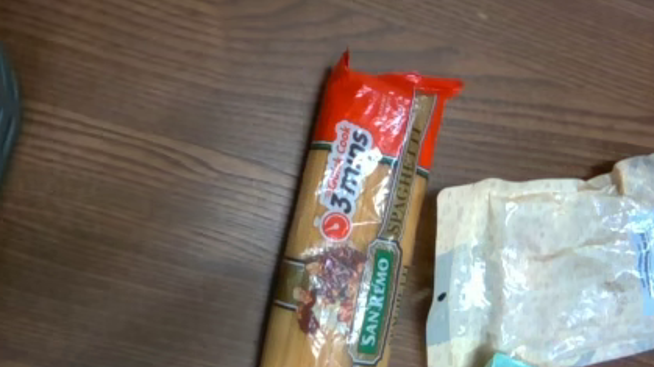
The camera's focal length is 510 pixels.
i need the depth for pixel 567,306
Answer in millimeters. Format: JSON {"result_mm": 359}
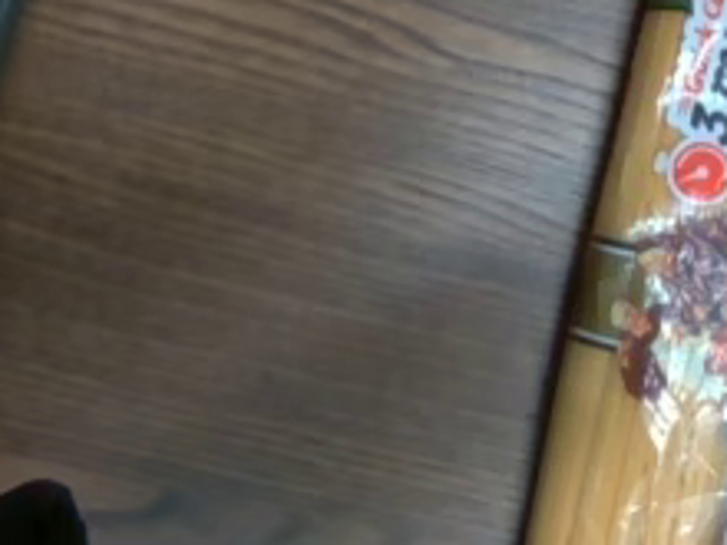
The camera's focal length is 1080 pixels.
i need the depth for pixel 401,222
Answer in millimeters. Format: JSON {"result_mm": 346}
